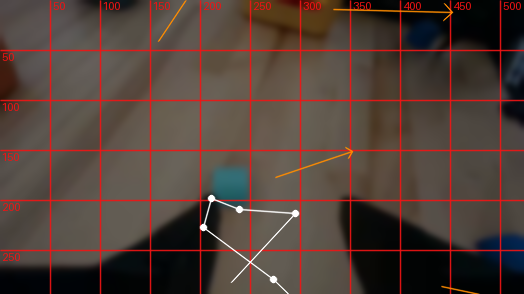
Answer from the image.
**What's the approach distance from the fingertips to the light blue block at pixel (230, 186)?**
~0.118 m

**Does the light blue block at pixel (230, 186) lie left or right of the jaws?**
left

